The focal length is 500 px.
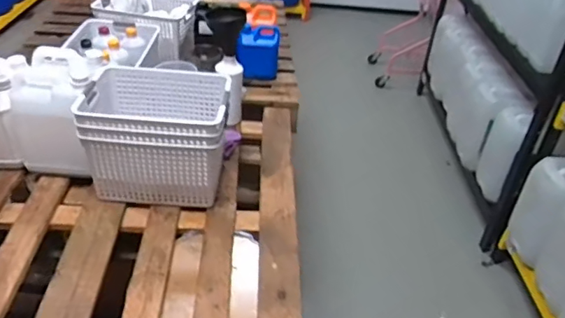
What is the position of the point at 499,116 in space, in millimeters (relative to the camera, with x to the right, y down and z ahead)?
(918, -179, 2114)

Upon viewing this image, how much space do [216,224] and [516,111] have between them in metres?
1.489

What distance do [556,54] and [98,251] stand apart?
165.7cm

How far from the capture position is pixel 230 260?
3.949 ft

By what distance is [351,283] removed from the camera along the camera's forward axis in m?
2.240

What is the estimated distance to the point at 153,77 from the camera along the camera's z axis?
1385 mm

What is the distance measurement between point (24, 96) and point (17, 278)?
45.9 centimetres

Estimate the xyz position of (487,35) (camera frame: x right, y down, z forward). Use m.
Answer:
(1.024, -0.616, 2.495)

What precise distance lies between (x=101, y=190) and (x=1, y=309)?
36.7cm

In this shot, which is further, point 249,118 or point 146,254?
point 249,118

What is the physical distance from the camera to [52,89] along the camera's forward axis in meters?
1.262

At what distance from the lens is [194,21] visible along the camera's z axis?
1.874 metres

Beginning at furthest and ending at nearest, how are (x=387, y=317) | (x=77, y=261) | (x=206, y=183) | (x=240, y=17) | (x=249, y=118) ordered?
(x=387, y=317) → (x=249, y=118) → (x=240, y=17) → (x=206, y=183) → (x=77, y=261)

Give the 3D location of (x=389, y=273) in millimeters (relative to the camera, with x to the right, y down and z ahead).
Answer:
(464, 497, 2176)

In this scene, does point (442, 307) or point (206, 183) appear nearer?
point (206, 183)

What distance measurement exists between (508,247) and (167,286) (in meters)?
1.496

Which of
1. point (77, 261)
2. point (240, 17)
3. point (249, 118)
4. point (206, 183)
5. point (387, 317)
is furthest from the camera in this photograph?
point (387, 317)

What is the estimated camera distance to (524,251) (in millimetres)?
1851

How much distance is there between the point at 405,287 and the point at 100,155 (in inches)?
56.40

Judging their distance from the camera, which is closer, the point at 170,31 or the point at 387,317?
the point at 170,31

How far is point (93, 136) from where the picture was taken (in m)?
1.177

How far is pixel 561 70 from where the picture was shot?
181.3 centimetres

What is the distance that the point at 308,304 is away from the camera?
2125mm
